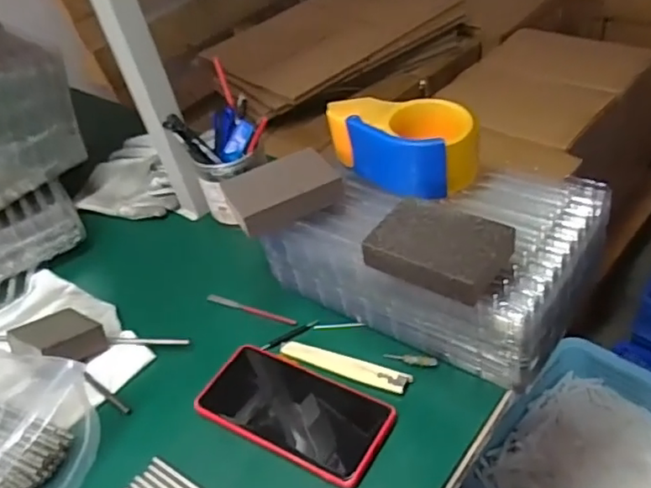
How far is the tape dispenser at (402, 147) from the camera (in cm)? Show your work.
Edges: (332, 144), (479, 147)
Physical size across the view ~ 13.5 cm
Size in pixels = sqrt((479 - 332)**2 + (147 - 144)**2) = 147 px
Focal length ~ 600 px
Distance from the camera = focal length * physical size / size in pixels = 600 * 13.5 / 147 = 55.1 cm
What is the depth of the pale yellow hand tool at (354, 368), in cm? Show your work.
Edges: (281, 346), (406, 385)
Physical size across the view ~ 11.7 cm
Size in pixels = sqrt((406 - 281)**2 + (385 - 346)**2) = 131 px
Distance from the camera = focal length * physical size / size in pixels = 600 * 11.7 / 131 = 53.6 cm
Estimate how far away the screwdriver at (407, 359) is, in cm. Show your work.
Edges: (383, 357), (438, 362)
Physical size across the view ~ 4.9 cm
Size in pixels = sqrt((438 - 383)**2 + (362 - 357)**2) = 55 px
Distance from the camera = focal length * physical size / size in pixels = 600 * 4.9 / 55 = 53.5 cm
